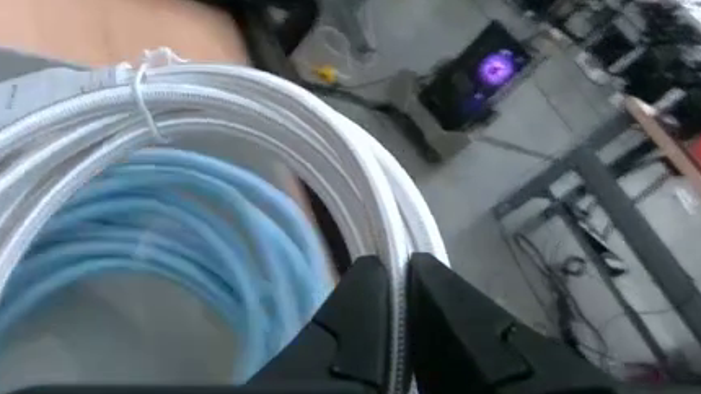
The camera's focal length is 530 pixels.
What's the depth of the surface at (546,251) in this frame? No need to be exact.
285 centimetres.

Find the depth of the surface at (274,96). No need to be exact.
12 centimetres.

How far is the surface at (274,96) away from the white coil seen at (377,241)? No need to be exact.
4 centimetres.

